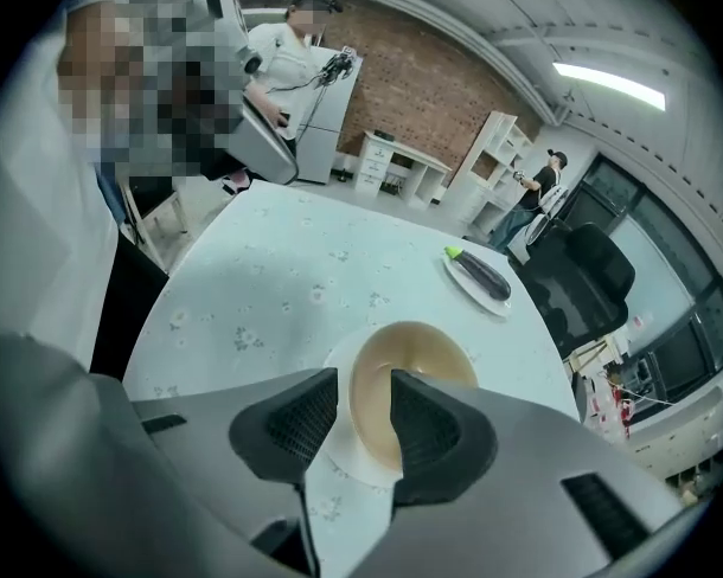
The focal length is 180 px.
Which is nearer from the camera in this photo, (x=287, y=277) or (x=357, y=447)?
(x=357, y=447)

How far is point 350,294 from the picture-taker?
8.77 inches

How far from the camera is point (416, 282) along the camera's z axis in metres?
0.275

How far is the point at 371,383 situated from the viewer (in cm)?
14.7

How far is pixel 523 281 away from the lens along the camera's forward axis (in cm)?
66.3

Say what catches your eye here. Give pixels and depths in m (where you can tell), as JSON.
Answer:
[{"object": "bowl", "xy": [430, 351], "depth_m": 0.163}, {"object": "white saucer", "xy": [337, 450]}]

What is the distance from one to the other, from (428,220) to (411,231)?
90.51 inches

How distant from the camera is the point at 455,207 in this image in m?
2.616

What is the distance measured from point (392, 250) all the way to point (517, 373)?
0.297m

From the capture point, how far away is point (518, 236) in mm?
2533

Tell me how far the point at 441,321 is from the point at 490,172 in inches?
148.21

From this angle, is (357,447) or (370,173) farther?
(370,173)

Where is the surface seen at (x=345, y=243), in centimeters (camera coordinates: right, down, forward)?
(-2.6, -7.3, 28.0)

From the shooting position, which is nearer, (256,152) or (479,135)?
(256,152)

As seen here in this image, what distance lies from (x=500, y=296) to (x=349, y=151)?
2.793 metres

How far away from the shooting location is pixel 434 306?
0.836 feet

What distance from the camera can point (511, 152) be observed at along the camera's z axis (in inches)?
77.88

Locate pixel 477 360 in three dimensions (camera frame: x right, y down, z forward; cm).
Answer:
(16.1, 10.2, 21.6)
